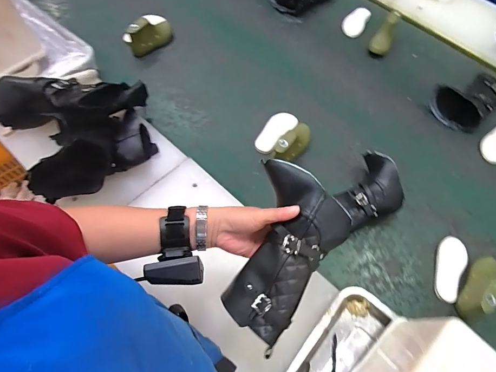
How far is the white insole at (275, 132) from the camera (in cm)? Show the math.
Opposite edges: (291, 114), (256, 149)
True size ≈ 11.8 cm
Size in pixels = √((291 - 256)² + (149 - 114)²) = 49 px
Focal length ≈ 310 px
Depth = focal length × true size / size in pixels = 310 × 11.8 / 49 = 74.7 cm
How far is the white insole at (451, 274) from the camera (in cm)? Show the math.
Opposite edges: (458, 238), (438, 299)
True size ≈ 12.9 cm
Size in pixels = √((458 - 438)² + (299 - 238)²) = 64 px
Depth = focal length × true size / size in pixels = 310 × 12.9 / 64 = 62.5 cm
